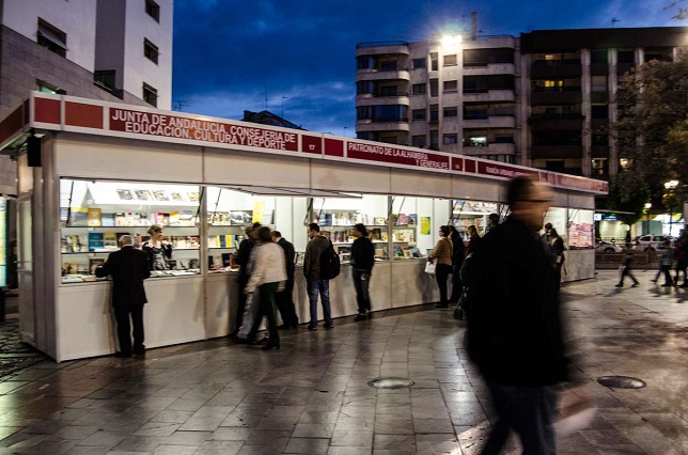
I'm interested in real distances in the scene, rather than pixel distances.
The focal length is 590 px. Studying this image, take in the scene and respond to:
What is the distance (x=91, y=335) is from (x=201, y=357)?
1.59 metres

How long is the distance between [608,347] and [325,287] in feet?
15.6

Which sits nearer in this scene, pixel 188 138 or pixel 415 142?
pixel 188 138

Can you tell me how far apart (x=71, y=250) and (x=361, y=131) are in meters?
55.9

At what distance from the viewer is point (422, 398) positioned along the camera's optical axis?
6.16 m

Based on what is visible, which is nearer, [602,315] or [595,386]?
[595,386]

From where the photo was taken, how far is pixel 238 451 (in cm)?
473

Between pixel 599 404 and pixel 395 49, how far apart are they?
58.4 meters

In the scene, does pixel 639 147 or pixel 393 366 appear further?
pixel 639 147

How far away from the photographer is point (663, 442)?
4840 mm

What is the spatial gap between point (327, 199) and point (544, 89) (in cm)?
5140

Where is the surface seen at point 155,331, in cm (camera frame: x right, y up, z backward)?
(-290, -160, -904)

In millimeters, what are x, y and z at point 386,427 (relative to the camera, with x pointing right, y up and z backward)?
(379, -1800, -5285)

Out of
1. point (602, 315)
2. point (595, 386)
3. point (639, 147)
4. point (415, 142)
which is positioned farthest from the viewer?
point (415, 142)

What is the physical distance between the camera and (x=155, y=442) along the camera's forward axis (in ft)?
16.3

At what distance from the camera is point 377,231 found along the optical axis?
13133 mm

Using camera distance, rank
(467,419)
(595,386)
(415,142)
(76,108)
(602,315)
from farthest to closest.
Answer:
(415,142), (602,315), (76,108), (595,386), (467,419)

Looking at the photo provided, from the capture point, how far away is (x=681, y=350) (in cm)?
850

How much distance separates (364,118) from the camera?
62906mm

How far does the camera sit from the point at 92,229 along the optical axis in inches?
345

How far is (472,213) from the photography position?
15633 millimetres

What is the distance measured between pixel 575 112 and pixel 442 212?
158 feet

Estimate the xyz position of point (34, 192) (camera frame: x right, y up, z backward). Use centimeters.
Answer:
(-467, 52, -888)
